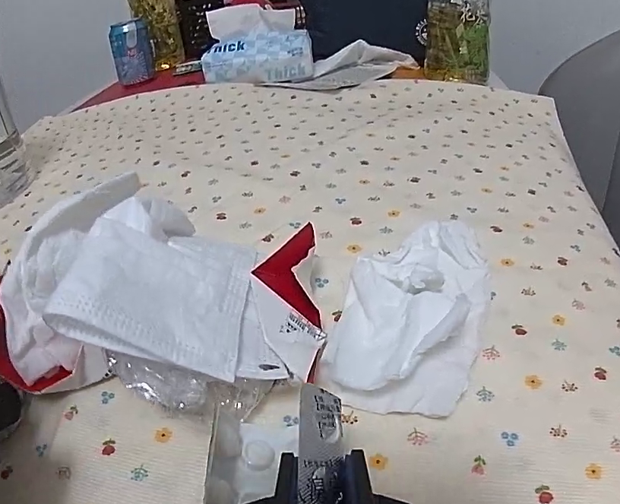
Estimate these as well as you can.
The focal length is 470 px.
Prompt: camera to point (x=345, y=239) distance pls
(in millimeters) A rough figure will do.
Response: ~280mm

Prompt: I'd like the distance from the camera to point (x=434, y=359). (in millimeters) A rough figure will do.
Response: ~183mm

Prompt: Let me know the depth of point (x=82, y=236). (in millimeters) A rough figure will do.
Response: ~194mm

